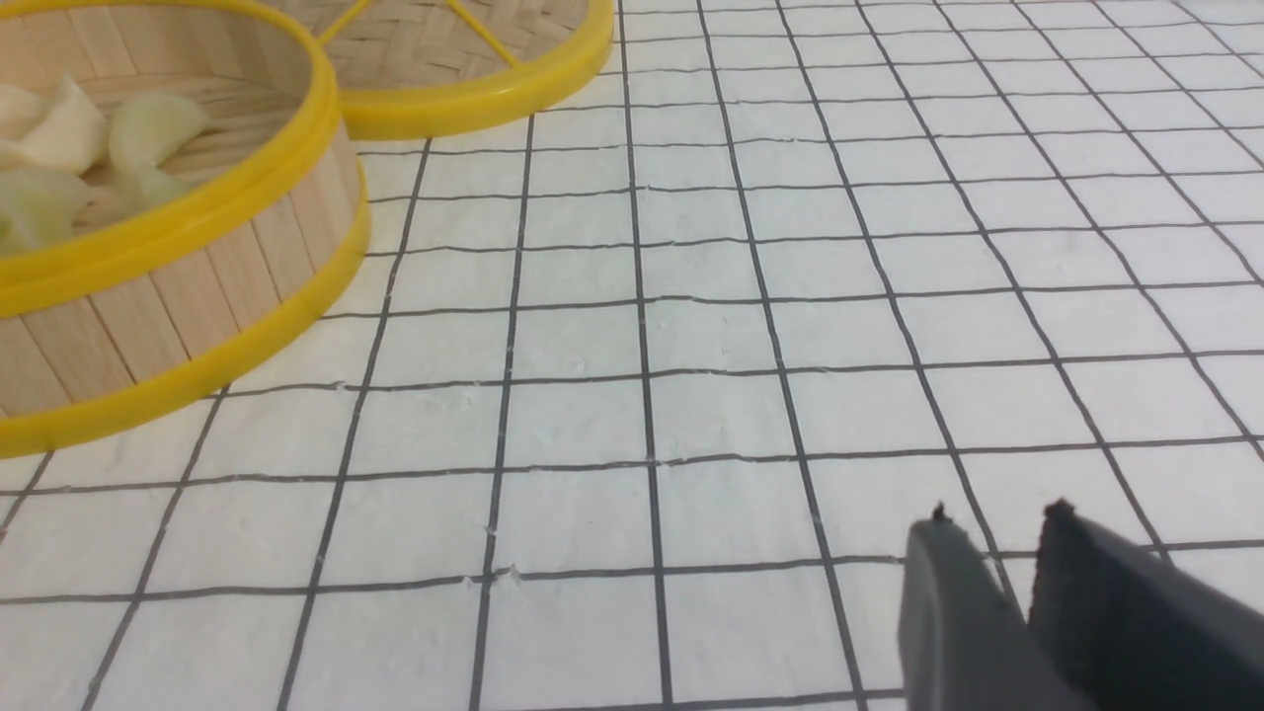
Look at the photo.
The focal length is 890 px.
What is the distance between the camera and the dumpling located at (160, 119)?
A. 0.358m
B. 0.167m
A
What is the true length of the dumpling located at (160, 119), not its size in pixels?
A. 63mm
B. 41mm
B
